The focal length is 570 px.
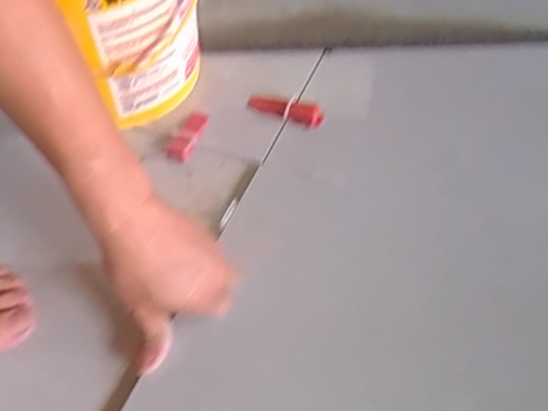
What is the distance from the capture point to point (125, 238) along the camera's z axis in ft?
1.316

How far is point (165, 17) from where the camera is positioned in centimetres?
55.2

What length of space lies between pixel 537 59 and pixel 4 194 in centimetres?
66.2

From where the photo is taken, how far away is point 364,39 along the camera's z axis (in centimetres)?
74.8

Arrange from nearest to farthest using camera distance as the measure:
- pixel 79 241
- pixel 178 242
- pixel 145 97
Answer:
pixel 178 242, pixel 79 241, pixel 145 97

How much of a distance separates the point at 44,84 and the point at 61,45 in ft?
0.091

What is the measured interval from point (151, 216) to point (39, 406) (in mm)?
182

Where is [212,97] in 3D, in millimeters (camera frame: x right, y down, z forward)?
(-72, -125, 659)

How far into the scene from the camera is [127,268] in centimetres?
40.8

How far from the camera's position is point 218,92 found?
0.667m

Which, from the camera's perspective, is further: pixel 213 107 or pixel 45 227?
pixel 213 107

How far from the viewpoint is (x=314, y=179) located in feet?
2.101

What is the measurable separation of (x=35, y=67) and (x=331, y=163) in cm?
34.6

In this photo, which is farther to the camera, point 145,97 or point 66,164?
point 145,97

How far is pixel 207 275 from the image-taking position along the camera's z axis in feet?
1.409

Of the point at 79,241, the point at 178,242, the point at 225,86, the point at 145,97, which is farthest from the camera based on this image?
the point at 225,86

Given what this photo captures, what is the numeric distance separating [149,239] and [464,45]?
0.510 m

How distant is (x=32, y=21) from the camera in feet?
1.171

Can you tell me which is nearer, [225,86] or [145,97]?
[145,97]

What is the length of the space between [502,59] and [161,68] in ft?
1.414

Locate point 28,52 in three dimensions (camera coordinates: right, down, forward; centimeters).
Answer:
(-15.6, -9.7, 36.0)

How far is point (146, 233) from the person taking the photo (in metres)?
0.406

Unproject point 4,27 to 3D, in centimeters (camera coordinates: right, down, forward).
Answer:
(-16.8, -11.1, 35.3)
